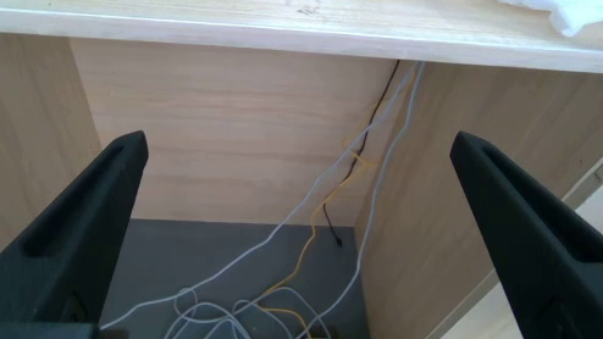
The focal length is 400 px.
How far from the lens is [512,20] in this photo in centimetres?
35.2

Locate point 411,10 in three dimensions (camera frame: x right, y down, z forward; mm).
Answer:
(89, -130, 339)

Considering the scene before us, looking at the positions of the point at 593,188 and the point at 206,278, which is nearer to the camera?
the point at 593,188

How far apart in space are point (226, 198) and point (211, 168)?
13.3cm

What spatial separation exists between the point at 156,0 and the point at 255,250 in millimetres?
1036

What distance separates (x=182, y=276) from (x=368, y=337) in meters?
0.55

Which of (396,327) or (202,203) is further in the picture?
(202,203)

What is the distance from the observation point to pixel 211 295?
3.775 ft

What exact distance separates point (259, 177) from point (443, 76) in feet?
1.85

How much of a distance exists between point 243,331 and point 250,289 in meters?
0.12

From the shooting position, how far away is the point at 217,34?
0.27 m

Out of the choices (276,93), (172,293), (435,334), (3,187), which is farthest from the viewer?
(172,293)

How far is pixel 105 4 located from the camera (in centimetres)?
26.8

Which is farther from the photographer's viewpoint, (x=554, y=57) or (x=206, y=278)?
(x=206, y=278)

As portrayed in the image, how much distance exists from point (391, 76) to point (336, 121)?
0.17 meters

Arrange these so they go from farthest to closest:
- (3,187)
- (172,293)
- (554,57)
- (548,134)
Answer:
(172,293) > (3,187) > (548,134) > (554,57)

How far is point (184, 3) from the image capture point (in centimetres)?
28.4

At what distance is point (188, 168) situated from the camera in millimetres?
1114

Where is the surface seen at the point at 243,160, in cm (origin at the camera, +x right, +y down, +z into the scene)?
(-15.9, -2.5, 109.8)

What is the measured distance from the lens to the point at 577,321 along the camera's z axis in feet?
0.28

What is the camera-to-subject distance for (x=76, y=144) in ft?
2.89

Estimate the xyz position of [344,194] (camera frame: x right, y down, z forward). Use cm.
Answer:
(12.3, 7.2, 121.5)

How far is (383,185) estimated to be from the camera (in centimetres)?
108.1
